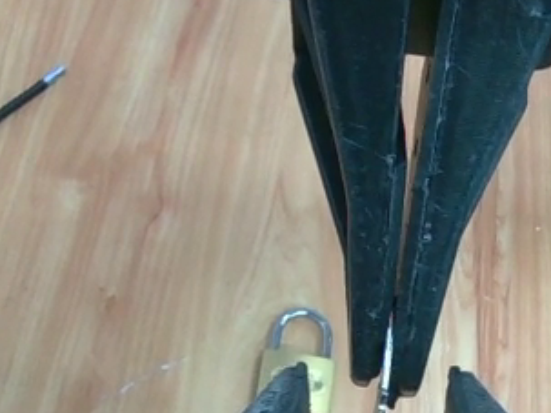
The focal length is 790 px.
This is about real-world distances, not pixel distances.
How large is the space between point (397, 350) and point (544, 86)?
0.419 meters

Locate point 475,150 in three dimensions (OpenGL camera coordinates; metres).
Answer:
(0.033, 0.009, -0.129)

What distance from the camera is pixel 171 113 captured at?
0.467 metres

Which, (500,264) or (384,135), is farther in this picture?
(500,264)

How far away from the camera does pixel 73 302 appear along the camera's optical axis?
401mm

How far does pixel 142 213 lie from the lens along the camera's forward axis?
1.416 ft

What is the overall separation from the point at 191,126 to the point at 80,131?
60 millimetres

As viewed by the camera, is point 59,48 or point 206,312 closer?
point 206,312

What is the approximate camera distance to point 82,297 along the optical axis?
40.3cm

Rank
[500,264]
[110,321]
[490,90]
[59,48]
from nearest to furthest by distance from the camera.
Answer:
1. [490,90]
2. [110,321]
3. [500,264]
4. [59,48]

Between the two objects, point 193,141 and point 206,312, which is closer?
point 206,312

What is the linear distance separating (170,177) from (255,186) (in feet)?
0.152

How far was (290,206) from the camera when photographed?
1.457ft

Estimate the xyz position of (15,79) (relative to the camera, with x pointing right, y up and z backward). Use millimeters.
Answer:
(-141, 68, -466)

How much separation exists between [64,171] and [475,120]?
0.343m

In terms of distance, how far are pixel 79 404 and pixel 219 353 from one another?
0.069 meters

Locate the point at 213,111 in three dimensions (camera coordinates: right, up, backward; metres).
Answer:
(-0.034, 0.053, -0.472)

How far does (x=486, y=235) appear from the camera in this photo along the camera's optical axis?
0.450 metres

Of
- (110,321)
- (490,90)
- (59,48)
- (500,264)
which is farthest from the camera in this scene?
(59,48)

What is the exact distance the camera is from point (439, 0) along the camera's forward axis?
12.5cm

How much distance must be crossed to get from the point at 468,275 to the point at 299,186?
0.108 m

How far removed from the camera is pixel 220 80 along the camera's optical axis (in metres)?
0.484

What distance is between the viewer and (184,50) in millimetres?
494
